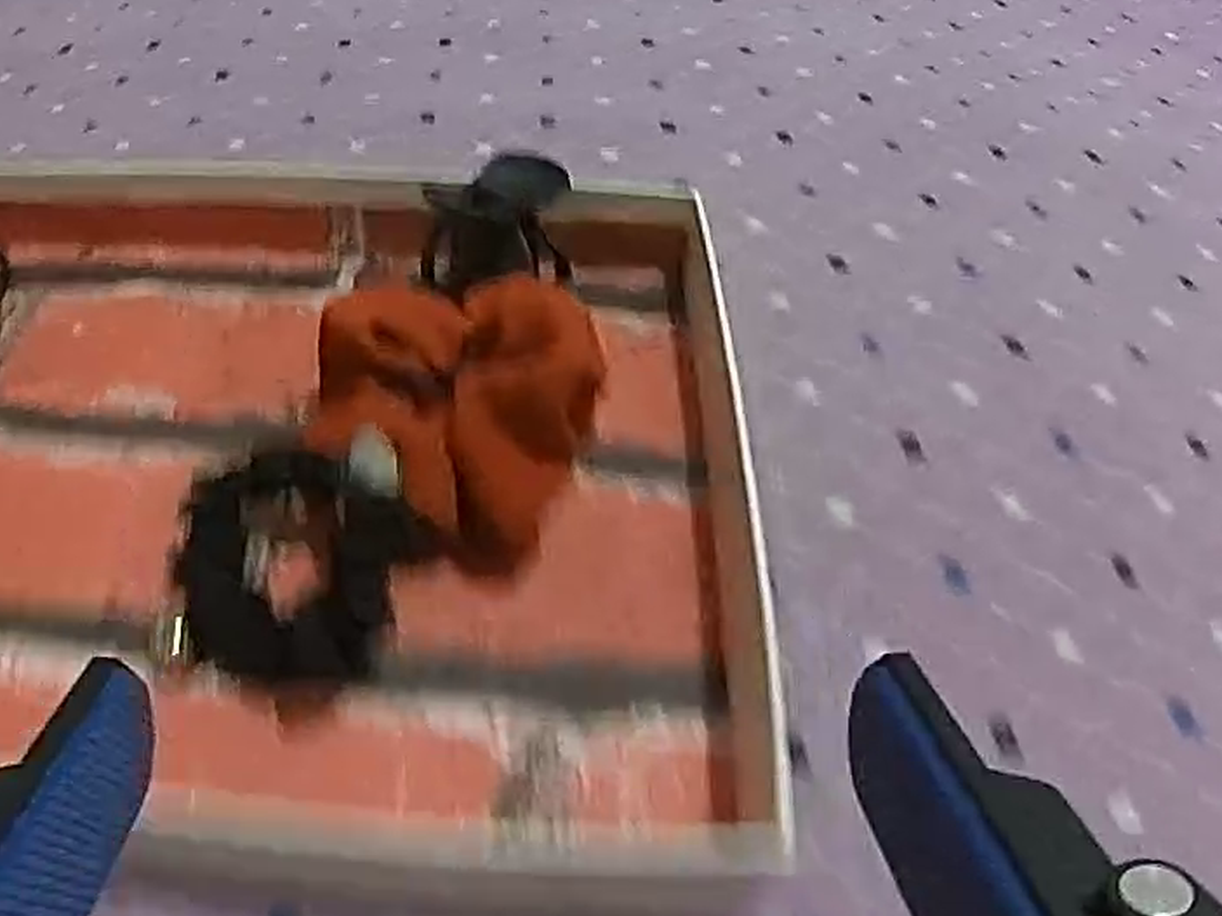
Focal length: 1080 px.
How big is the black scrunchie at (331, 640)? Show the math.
Physical size: about 5.5 cm
Edge pixels: (243, 678), (329, 460)
Size in pixels = sqrt((329 - 243)^2 + (678 - 460)^2) = 234 px
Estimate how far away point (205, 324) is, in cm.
34.6
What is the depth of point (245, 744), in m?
0.224
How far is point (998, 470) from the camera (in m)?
0.293
